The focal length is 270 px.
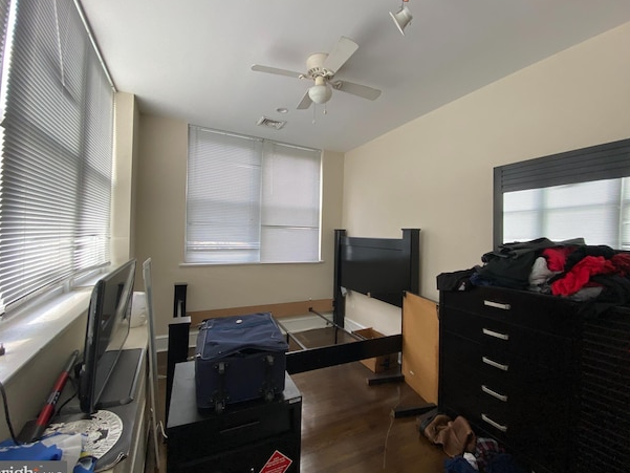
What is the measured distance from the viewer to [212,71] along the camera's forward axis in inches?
85.6

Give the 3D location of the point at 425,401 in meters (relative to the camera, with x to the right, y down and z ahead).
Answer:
(0.95, 1.42, 2.31)

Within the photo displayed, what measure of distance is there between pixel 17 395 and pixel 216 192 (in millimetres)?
2860

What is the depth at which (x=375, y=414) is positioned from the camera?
2.13 m

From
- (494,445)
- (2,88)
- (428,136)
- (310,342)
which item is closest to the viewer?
(2,88)

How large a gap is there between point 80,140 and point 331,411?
264 cm

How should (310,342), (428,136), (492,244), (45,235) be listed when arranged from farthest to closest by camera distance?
(310,342), (428,136), (492,244), (45,235)

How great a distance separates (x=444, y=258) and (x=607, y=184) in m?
1.24

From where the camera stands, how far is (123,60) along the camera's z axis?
2059 millimetres

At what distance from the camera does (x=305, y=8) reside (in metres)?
1.53

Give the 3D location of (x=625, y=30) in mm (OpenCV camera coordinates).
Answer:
(1786, -1181, 1511)

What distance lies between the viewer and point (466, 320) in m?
1.84

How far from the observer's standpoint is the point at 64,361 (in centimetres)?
123

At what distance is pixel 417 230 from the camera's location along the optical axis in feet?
9.26

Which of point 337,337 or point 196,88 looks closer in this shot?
point 196,88

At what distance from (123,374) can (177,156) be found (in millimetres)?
2615

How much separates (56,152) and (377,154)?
309 centimetres

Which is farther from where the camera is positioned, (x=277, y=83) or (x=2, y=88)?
(x=277, y=83)

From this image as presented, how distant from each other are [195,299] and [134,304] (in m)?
1.28

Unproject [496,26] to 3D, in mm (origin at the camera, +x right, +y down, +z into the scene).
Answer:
(1081, -1246, 1580)

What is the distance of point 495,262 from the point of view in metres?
1.69

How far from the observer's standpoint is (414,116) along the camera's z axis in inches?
114

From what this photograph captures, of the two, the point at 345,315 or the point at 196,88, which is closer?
the point at 196,88
